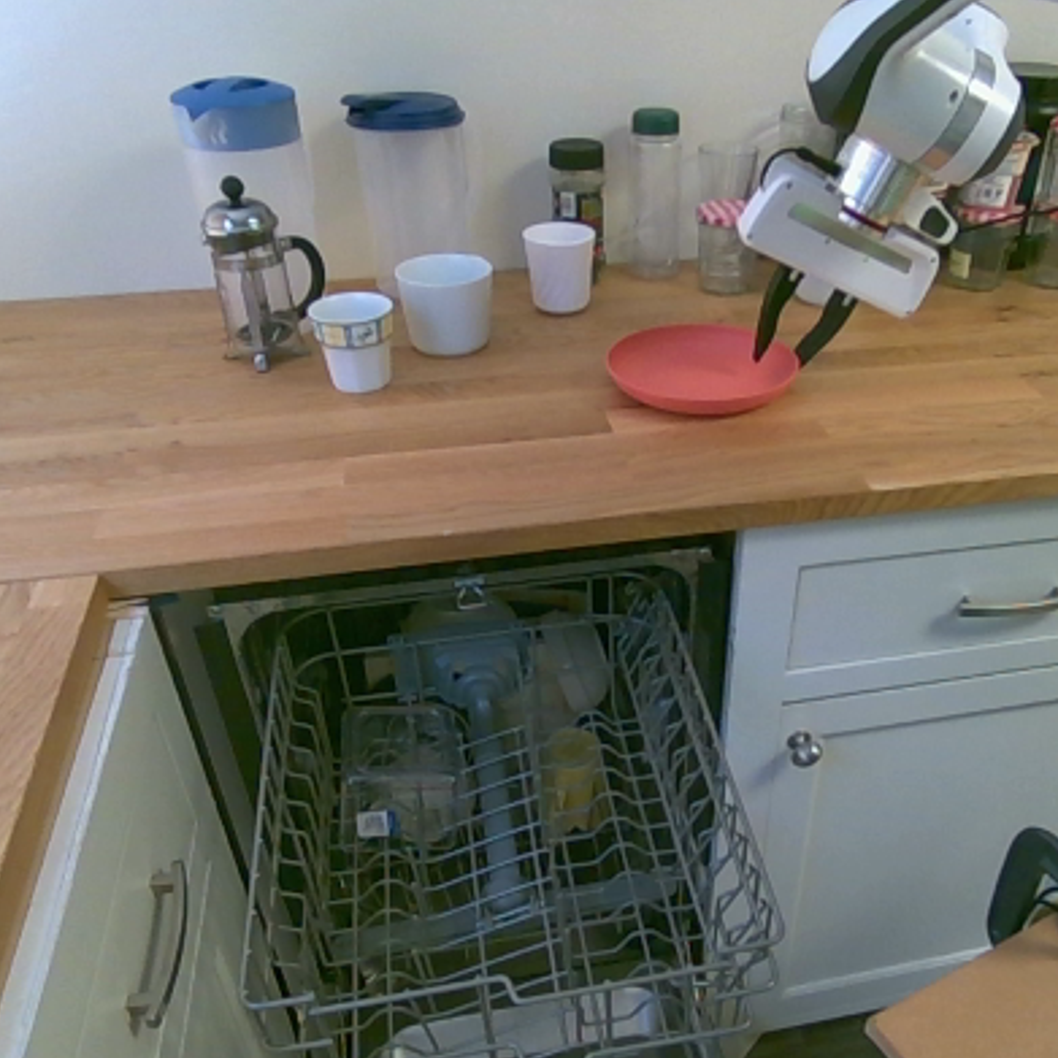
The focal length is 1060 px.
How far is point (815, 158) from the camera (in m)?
0.97
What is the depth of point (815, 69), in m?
0.84
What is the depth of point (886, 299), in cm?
104.6
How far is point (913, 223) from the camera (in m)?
0.99
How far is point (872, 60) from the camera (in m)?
0.80
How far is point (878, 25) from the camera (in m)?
0.79
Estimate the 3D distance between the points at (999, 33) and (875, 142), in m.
0.14
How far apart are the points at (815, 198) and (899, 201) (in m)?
0.07
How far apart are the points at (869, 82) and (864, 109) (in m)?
0.02
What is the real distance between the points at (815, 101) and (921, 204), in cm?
17.1
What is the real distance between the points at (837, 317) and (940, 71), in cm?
26.5
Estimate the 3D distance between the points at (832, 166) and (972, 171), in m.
0.15
